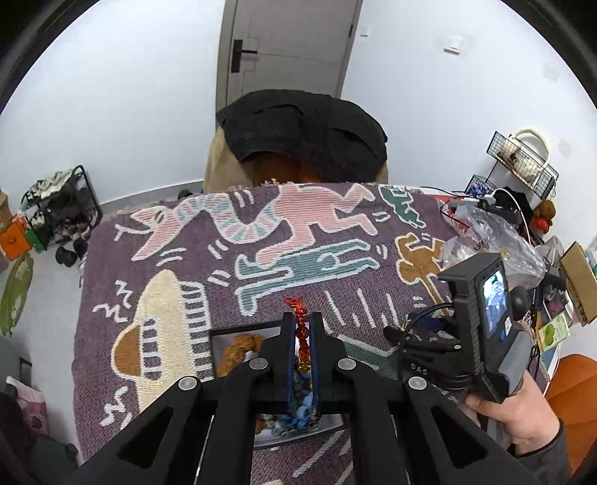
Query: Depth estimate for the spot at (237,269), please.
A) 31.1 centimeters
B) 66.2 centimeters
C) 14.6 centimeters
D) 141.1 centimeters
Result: A
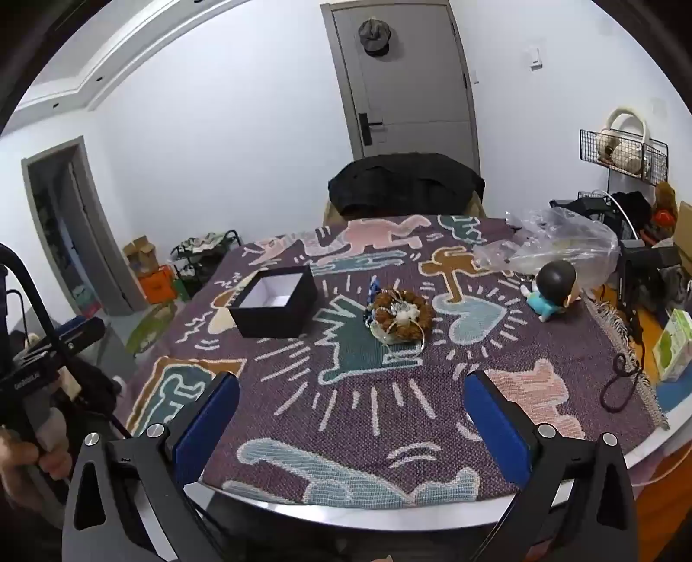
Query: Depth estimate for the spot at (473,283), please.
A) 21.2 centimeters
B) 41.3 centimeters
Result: B
